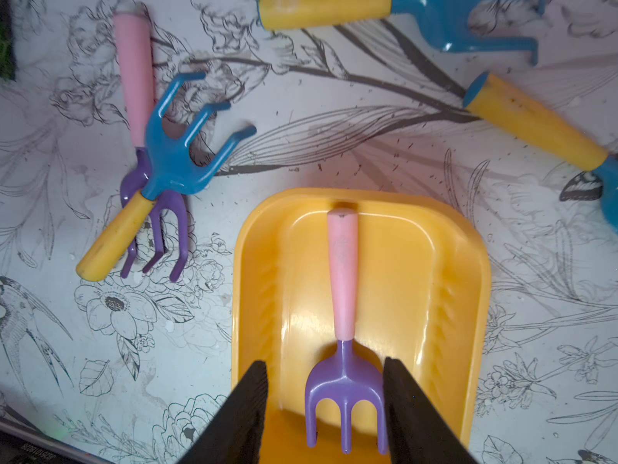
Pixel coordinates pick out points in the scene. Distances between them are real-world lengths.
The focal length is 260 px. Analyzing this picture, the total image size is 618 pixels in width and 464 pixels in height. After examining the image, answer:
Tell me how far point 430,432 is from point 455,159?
19.4 centimetres

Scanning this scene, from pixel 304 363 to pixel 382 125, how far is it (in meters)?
0.213

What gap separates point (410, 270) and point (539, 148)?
0.418 feet

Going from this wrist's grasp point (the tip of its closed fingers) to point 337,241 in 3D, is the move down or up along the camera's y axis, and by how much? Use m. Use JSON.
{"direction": "up", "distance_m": 0.043}

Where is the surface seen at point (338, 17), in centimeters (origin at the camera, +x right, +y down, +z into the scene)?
(2.3, -15.1, 19.4)

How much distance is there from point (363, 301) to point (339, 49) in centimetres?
20.0

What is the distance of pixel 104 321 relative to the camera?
30.2 centimetres

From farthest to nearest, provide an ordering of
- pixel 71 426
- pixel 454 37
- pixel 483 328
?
pixel 71 426, pixel 454 37, pixel 483 328

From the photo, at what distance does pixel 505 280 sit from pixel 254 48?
281 millimetres

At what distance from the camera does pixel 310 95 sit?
22.1 cm

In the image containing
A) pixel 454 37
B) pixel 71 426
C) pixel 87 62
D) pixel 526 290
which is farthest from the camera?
pixel 71 426

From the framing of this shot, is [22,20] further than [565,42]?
Yes

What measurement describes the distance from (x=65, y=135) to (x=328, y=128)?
27.0cm

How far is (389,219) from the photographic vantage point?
21.6cm

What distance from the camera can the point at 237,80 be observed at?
0.767ft

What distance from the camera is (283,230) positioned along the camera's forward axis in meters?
0.232

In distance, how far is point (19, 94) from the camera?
11.22 inches

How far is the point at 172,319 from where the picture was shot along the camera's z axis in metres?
0.283

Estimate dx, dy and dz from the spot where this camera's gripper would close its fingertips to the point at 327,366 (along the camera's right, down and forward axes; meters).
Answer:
(0.010, 0.060, 0.132)

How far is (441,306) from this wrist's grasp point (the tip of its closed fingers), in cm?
15.0

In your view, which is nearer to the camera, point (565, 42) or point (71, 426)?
point (565, 42)

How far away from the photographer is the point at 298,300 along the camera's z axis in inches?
9.61

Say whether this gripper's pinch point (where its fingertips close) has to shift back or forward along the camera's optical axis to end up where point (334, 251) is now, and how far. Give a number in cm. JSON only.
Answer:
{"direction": "forward", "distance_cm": 11.4}

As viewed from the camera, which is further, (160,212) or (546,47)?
(160,212)

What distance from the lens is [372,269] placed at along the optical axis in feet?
0.739

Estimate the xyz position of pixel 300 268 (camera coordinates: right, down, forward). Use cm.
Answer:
(-0.7, 3.0, 24.0)

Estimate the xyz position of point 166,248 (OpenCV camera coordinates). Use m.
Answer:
(-0.142, 0.015, 0.274)
